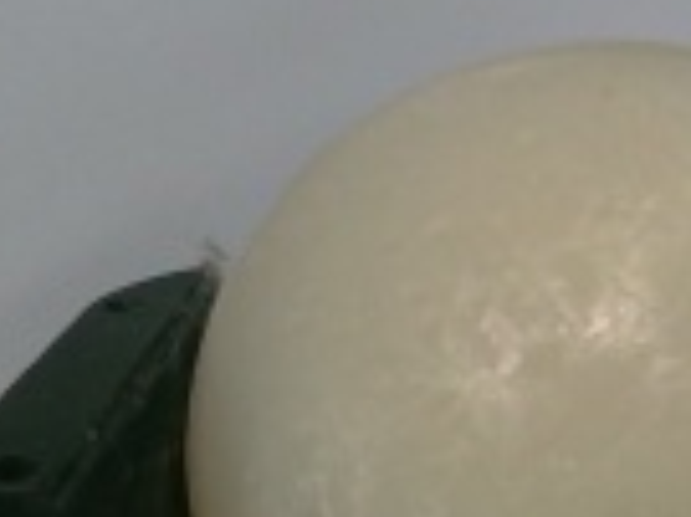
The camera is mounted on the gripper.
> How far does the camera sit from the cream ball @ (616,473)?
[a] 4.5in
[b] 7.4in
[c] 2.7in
c
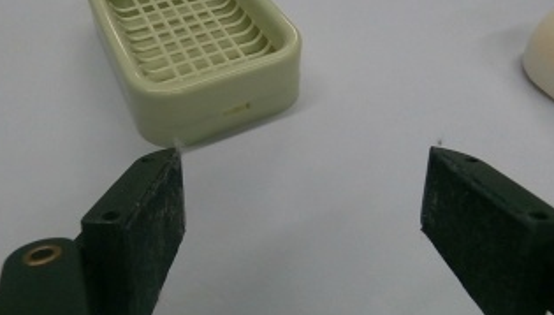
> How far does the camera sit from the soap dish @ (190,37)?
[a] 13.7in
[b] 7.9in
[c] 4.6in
b
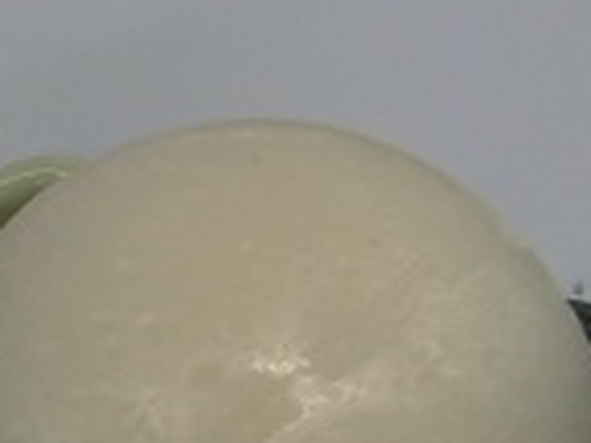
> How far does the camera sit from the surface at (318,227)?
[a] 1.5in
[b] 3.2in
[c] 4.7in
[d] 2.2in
b
